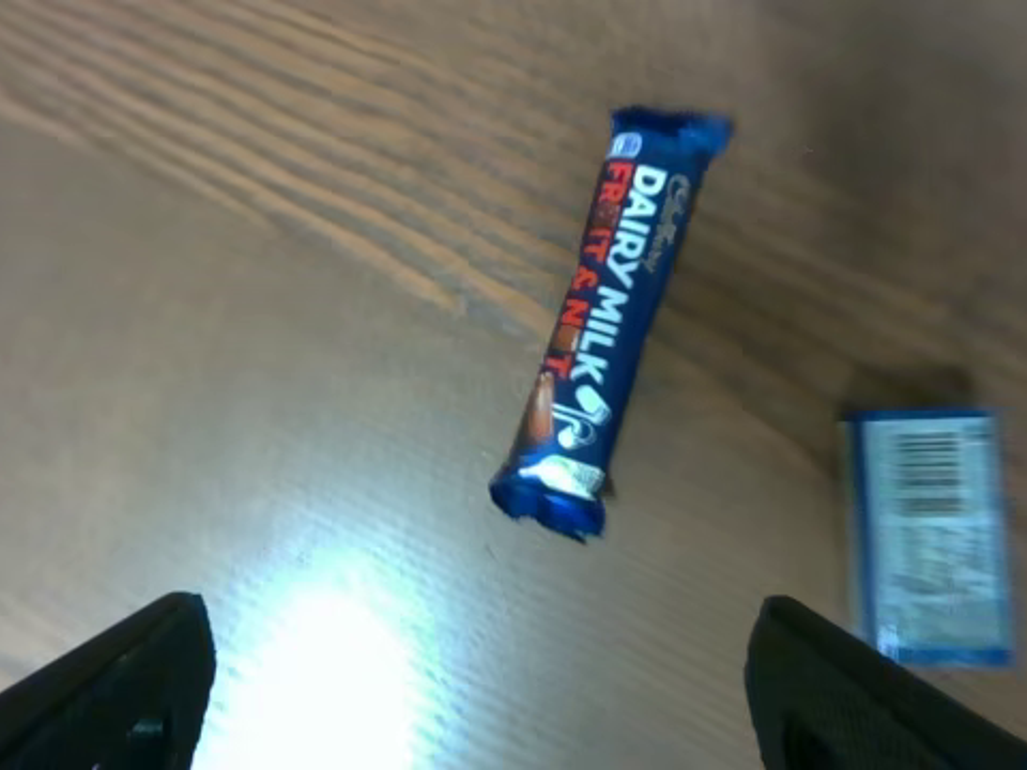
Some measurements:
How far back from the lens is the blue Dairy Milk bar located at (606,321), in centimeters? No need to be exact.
22
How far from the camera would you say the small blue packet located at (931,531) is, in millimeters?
207
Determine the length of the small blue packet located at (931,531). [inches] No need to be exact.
3
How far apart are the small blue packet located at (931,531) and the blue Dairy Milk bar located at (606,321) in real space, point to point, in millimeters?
116
